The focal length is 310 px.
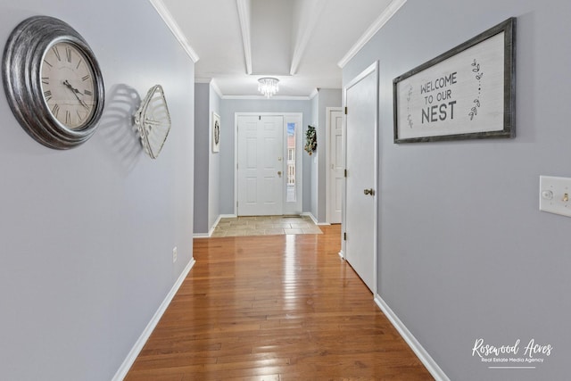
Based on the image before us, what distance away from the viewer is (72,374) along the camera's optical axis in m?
1.27

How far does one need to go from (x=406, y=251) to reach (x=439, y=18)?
1414 mm

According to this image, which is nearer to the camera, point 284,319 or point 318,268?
point 284,319

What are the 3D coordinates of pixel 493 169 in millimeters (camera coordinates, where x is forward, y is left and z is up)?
(1315, -881, 87)

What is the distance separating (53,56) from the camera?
44.8 inches

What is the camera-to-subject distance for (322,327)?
223 centimetres

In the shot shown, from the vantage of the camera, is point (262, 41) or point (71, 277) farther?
point (262, 41)

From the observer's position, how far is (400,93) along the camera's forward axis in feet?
7.13

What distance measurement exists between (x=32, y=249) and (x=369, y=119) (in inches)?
100

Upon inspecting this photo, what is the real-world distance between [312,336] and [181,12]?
264 centimetres

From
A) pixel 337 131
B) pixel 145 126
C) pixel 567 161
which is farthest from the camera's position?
pixel 337 131

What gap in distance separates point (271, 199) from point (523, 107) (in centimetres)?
538

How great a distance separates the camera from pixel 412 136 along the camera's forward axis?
2.00 meters

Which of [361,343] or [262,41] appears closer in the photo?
[361,343]

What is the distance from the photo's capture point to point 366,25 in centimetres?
264

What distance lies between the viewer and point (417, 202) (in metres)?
1.95

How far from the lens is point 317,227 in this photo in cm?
541

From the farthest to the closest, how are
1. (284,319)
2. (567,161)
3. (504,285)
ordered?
(284,319), (504,285), (567,161)

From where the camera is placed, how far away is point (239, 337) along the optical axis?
211cm

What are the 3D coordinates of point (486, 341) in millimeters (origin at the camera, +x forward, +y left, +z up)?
(1379, -892, -669)

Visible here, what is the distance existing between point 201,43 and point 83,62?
206 centimetres

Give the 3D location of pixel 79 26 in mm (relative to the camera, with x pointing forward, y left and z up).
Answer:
(1316, 871, 695)

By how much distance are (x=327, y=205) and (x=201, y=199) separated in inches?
86.5
